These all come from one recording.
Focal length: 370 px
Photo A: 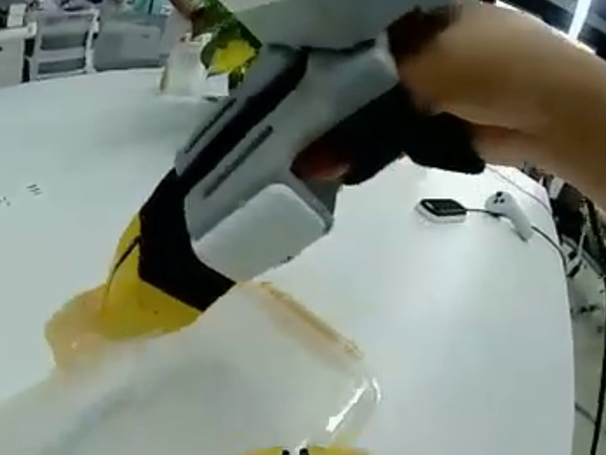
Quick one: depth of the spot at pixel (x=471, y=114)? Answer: I'd estimate 0.092 m.
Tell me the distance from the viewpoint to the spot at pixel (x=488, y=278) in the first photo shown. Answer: Its depth is about 0.460 m.
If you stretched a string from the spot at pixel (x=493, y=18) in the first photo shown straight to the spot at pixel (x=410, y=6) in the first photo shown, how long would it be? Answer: Approximately 0.031 m.
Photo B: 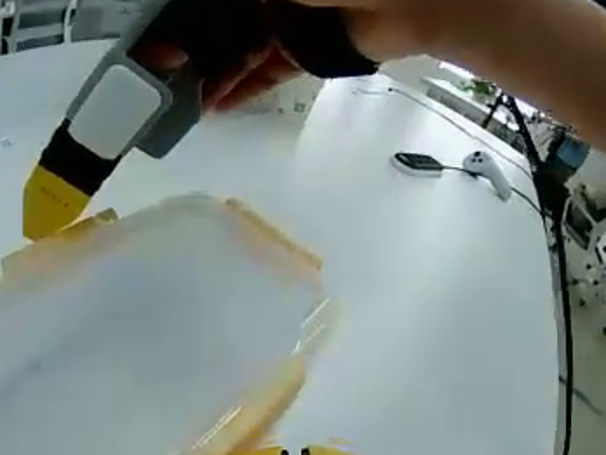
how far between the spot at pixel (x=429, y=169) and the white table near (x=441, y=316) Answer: My estimate is 0.360 m.
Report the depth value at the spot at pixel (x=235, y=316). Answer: The spot at pixel (x=235, y=316) sits about 0.229 m away.
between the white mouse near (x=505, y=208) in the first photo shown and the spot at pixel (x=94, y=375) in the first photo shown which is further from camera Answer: the white mouse near (x=505, y=208) in the first photo shown
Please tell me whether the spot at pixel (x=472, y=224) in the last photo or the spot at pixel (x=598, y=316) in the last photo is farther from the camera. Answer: the spot at pixel (x=598, y=316) in the last photo
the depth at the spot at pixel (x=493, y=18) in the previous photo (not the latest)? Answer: Approximately 0.080 m.
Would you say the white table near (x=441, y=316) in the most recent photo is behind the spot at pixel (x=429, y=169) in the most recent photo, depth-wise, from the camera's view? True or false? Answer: False
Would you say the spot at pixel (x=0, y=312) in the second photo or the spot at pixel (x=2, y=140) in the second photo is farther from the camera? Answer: The spot at pixel (x=2, y=140) in the second photo lies farther out.
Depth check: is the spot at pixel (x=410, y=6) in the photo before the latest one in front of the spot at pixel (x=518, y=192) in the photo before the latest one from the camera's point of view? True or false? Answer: True
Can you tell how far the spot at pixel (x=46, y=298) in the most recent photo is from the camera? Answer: Approximately 0.186 m.
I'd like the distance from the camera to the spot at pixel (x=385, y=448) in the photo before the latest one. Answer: 0.209 m from the camera.
